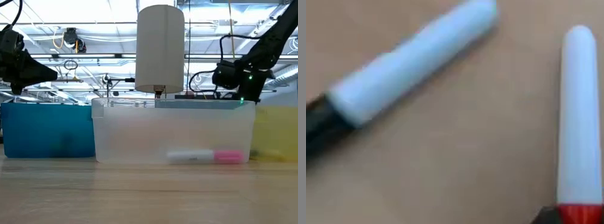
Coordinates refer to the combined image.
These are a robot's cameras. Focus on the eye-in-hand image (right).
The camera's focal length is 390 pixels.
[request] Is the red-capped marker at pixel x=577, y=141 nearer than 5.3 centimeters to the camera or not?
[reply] No.
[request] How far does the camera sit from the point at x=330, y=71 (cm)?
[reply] That's 12.5 centimeters.
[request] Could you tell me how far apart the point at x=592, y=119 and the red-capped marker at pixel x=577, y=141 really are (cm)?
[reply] About 0.8 centimeters, straight-line.
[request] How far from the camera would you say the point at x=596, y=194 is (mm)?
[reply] 93 millimeters from the camera.
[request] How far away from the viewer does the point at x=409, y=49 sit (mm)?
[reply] It's about 112 millimeters away.
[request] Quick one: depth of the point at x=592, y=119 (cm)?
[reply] It's roughly 10.2 centimeters from the lens.
